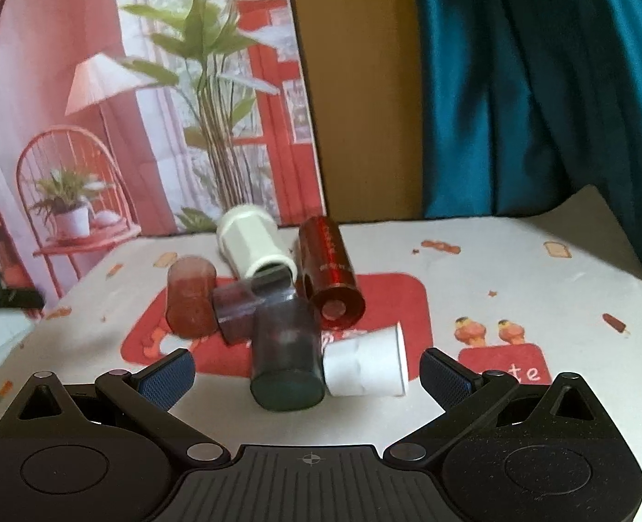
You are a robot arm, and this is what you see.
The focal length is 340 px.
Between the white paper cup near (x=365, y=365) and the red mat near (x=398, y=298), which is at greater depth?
From the camera's viewpoint, the farther of the white paper cup near (x=365, y=365) and the red mat near (x=398, y=298) is the red mat.
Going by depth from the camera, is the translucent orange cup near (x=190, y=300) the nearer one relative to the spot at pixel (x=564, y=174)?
yes
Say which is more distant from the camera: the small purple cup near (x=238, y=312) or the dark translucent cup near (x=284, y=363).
Comparing how far the small purple cup near (x=238, y=312) and the dark translucent cup near (x=284, y=363) are from the camera, the farther is the small purple cup.
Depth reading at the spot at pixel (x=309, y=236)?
Seen from the camera, the spot at pixel (x=309, y=236) lies at a depth of 0.459m.
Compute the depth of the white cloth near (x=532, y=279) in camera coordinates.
The depth at the white cloth near (x=532, y=279) is 0.390m.
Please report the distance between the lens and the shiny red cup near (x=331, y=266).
The z-distance from the camera to the shiny red cup near (x=331, y=266) is 0.384m.
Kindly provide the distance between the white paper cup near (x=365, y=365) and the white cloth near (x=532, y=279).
A string stretched from the white paper cup near (x=365, y=365) to the white cloth near (x=532, y=279) would measure 0.276m.
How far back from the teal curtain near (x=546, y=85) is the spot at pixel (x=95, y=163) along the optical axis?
The offset in depth of the spot at pixel (x=95, y=163) relative to the teal curtain near (x=546, y=85) is 0.391m.
